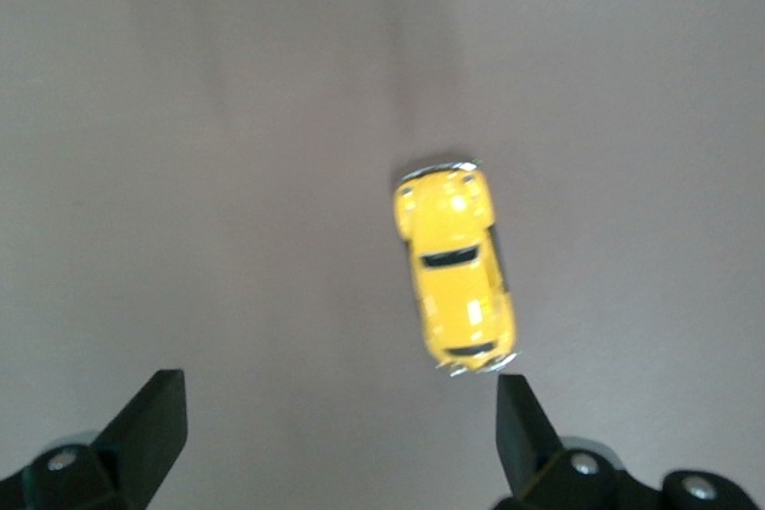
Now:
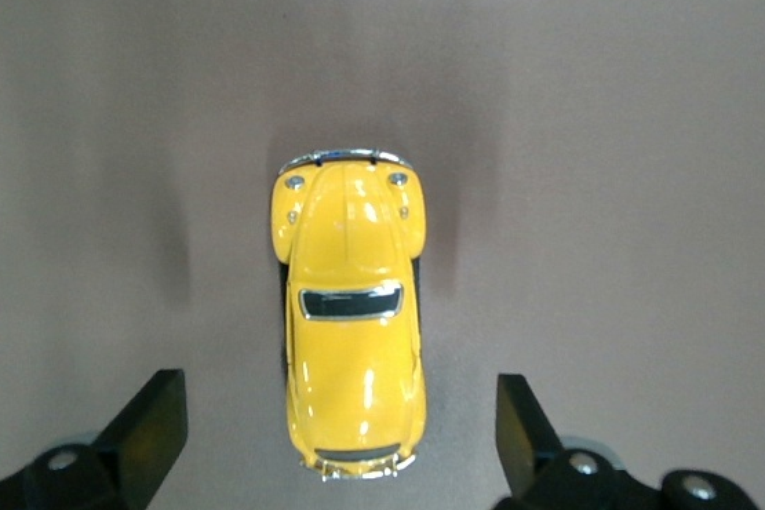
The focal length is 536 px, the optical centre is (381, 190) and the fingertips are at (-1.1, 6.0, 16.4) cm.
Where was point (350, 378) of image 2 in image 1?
[457, 303]
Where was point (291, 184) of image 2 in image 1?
[404, 192]
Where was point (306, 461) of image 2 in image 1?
[440, 363]
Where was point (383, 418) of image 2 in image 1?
[482, 325]
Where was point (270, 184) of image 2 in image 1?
[392, 194]
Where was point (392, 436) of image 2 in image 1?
[490, 336]
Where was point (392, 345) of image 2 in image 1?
[479, 280]
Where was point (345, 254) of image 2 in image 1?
[441, 229]
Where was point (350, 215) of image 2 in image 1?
[442, 206]
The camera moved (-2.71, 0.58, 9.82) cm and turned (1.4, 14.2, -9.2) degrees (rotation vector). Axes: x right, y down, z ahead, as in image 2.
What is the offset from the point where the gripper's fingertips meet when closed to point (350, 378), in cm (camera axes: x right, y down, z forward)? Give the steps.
Match in image 1: (457, 303)
Lens distortion: small
With the camera's turn undone = (457, 303) rotated by (-1.4, -14.2, 9.2) degrees = (304, 317)
Shift in y = 317 - 378 = -61 px
Pixels from centre = 317 - 190 = 127 px
Depth = (focal length * move down - pixels from centre * move ahead) / shift = (536 * 0.58 - 127 * 9.82) / (-61) = (310.88 - 1247.14) / (-61) = -936.26 / (-61) = 15.3 cm
Right of the camera = (x - centre x) * depth / focal length = (350 - 381) * 15.3 / 536 = -0.9 cm
Down from the camera = (y - centre y) * depth / focal length = (378 - 190) * 15.3 / 536 = 5.4 cm
From the fingertips = (right, down, depth) - fingertips = (-0.9, 5.4, 15.3) - (-1.1, 6.0, 16.4) = (0.2, -0.6, -1.1) cm
Between the fingers? yes
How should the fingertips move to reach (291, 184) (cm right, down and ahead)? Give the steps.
Match in image 1: (404, 192)
Lens distortion: small
With the camera's turn undone = (404, 192) rotated by (-1.4, -14.2, 9.2) degrees = (268, 198)
Shift in x = 268 - 291 = -23 px
Pixels from centre = 268 - 381 = -113 px
Depth = (focal length * move right - pixels from centre * move ahead) / shift = (536 * (-2.71) - (-113) * 9.82) / (-23) = (-1452.56 - (-1109.66)) / (-23) = -342.9 / (-23) = 14.9 cm
Right of the camera = (x - centre x) * depth / focal length = (291 - 381) * 14.9 / 536 = -2.5 cm
Down from the camera = (y - centre y) * depth / focal length = (184 - 190) * 14.9 / 536 = -0.2 cm
From the fingertips = (right, down, depth) - fingertips = (-2.5, -0.2, 14.9) - (-1.1, 6.0, 16.4) = (-1.4, -6.2, -1.5) cm
Between the fingers? no
